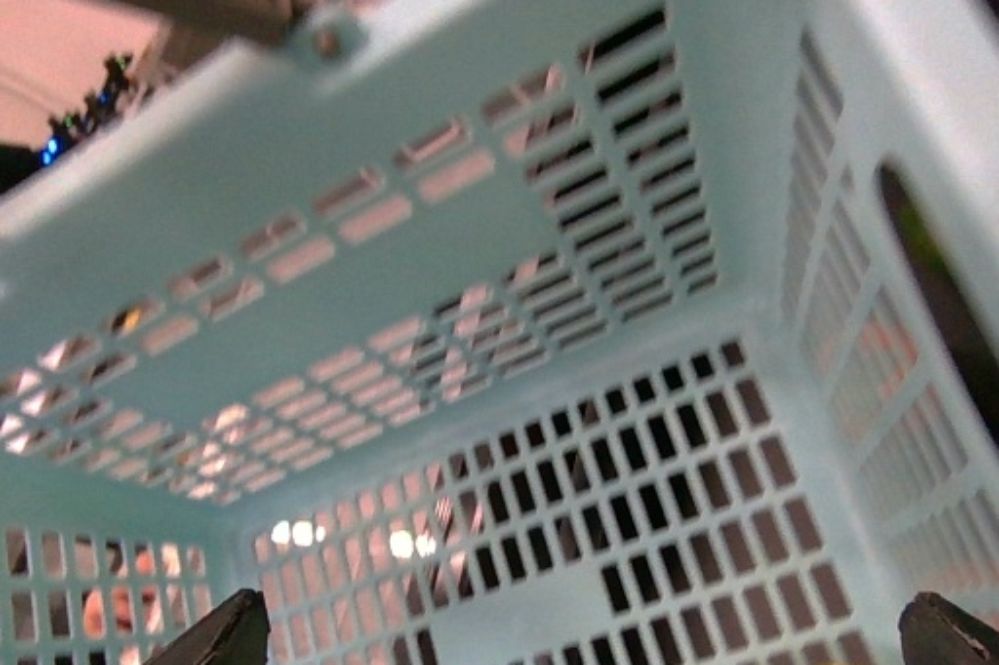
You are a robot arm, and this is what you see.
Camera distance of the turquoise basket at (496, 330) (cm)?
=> Roughly 30.8 centimeters from the viewpoint.
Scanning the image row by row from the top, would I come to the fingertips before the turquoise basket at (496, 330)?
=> No.
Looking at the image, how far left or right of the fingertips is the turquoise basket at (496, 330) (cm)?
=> That's 1.6 centimeters left.
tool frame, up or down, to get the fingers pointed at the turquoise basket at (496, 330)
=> Move the gripper down.
